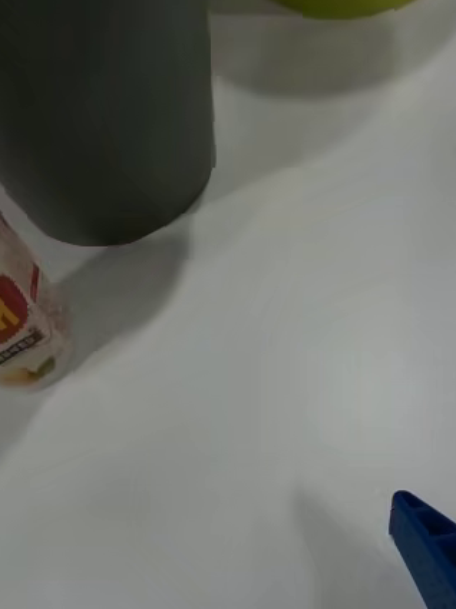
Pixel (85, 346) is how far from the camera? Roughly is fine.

36 cm, roughly.

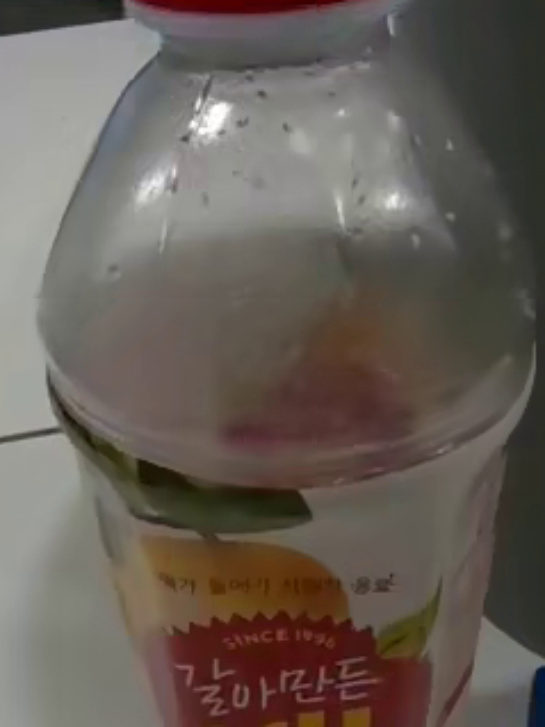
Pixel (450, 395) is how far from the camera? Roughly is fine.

11 cm, roughly.

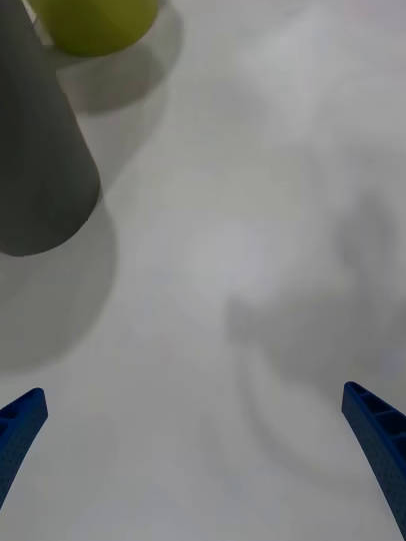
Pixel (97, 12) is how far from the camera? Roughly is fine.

47 cm, roughly.

